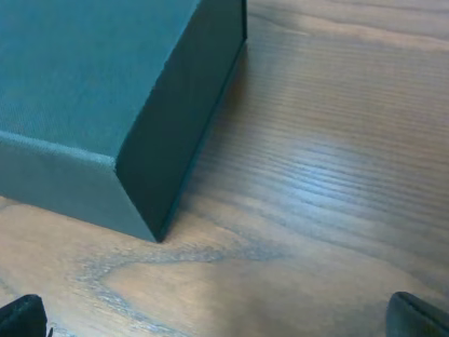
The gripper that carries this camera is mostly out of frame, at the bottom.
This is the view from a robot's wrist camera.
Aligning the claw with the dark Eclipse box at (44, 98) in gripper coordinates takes 7 centimeters to the left and 5 centimeters up.
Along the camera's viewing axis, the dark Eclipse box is 15 centimeters out.
